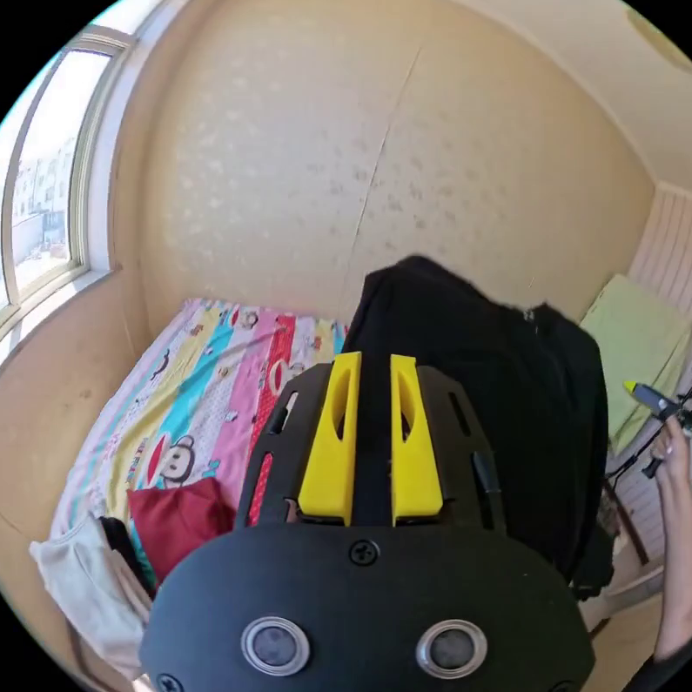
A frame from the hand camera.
Operator: Is the separation between the spot at pixel (406, 562) and the camera under 7 centimeters?
Robot: Yes
Operator: Depth estimate for the spot at pixel (363, 533), please. Answer in a sentence.
Robot: The z-distance from the camera to the spot at pixel (363, 533) is 4.8 centimeters.
Operator: What distance is the spot at pixel (440, 578) from the camera at? Answer in a sentence.
Robot: The distance from the camera to the spot at pixel (440, 578) is 3.6 centimeters.
Operator: Distance of the spot at pixel (363, 533) relative to the spot at pixel (440, 578)? Answer in a sentence.
Robot: The estimated distance from the spot at pixel (363, 533) to the spot at pixel (440, 578) is 2.1 centimeters.
